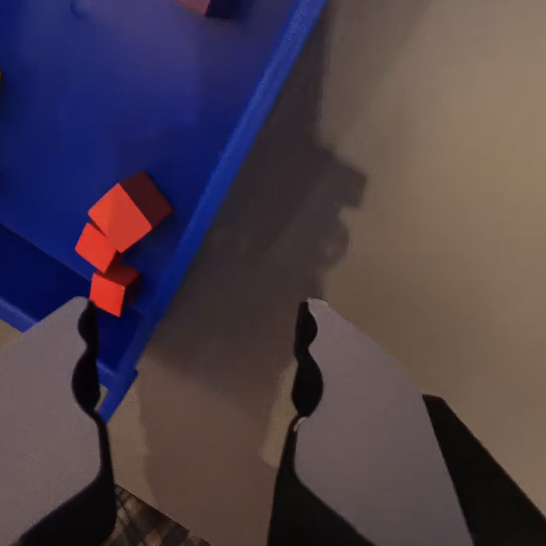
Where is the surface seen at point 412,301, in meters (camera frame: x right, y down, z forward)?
(0.061, 0.016, 0.217)

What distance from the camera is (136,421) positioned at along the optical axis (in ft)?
0.972

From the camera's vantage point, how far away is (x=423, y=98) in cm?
18.5

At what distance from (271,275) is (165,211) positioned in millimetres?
62

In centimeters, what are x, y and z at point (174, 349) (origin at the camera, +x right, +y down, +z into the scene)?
(-6.3, 4.8, 26.0)

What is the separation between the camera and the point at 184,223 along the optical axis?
22.4cm

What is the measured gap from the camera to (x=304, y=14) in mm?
91

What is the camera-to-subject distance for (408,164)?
0.195 m

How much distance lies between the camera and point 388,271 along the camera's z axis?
21.4 centimetres

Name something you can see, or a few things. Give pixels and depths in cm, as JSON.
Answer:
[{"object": "box wall", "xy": [270, 96], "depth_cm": 9.8}]

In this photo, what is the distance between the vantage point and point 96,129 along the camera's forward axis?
0.214 meters

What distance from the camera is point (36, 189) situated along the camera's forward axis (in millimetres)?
234
